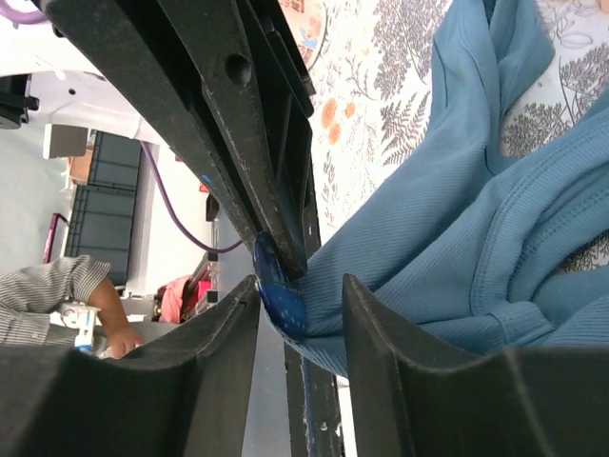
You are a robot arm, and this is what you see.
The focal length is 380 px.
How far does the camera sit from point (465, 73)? Looks like 257 mm.
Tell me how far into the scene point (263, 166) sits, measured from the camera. Its depth is about 136 mm.
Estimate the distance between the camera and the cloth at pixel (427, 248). It's roughly 204 mm from the lens.
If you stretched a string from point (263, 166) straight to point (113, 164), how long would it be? Looks like 2677 mm.
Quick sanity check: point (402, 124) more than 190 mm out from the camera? yes
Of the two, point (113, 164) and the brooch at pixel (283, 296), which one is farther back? The more distant is point (113, 164).
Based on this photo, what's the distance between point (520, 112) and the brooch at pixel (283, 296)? My estimate is 216 mm.
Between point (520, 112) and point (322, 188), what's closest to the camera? Point (520, 112) is in front.
